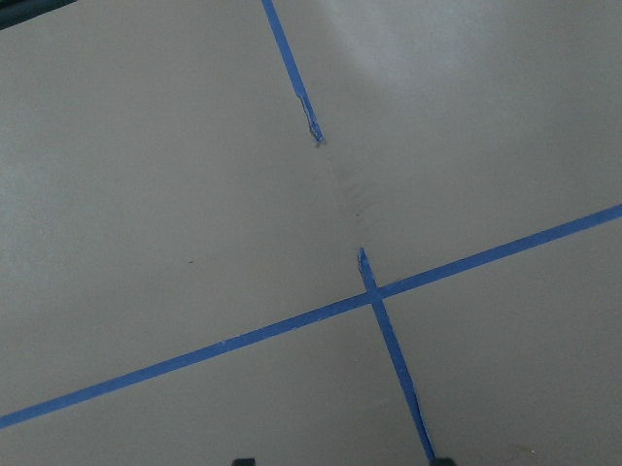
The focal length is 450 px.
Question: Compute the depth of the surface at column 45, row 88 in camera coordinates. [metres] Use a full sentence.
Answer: The surface at column 45, row 88 has a depth from the camera of 0.465 metres.

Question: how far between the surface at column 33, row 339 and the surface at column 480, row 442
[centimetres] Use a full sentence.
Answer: Taking depth into account, the surface at column 33, row 339 and the surface at column 480, row 442 are 39.1 centimetres apart.

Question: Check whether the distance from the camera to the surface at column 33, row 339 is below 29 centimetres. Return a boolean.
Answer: False

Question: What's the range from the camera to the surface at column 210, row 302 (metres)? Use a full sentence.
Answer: The estimated depth of the surface at column 210, row 302 from the camera is 0.396 metres.

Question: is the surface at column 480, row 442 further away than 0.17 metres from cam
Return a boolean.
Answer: True

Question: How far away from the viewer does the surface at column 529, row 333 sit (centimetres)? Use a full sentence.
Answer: In this image, the depth of the surface at column 529, row 333 is roughly 36.1 centimetres.

